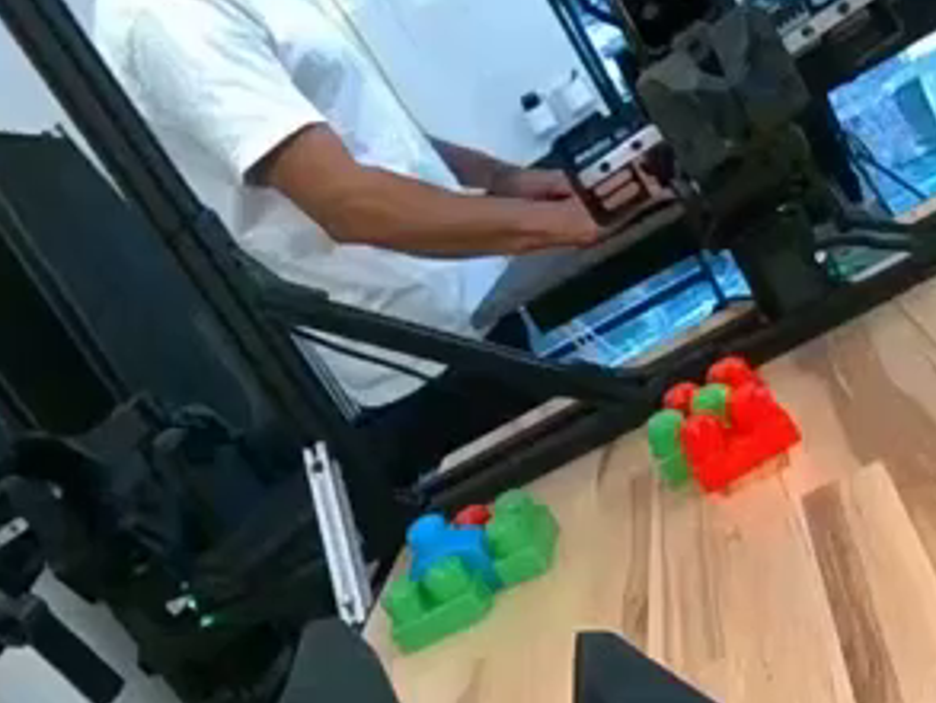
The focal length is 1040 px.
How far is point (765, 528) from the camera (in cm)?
52.8
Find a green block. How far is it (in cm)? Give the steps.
Position in the image: (439, 605)
Edges: (393, 622), (480, 583)
Span in the image = sqrt((480 - 393)^2 + (622 - 583)^2) = 95 px
True span: about 6.2 cm
Depth = focal length * true span / span in the image = 1040 * 6.2 / 95 = 67.9 cm
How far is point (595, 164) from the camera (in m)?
0.59
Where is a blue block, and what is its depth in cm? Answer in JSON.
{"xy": [439, 541], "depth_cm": 65.4}
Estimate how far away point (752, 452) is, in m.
0.59
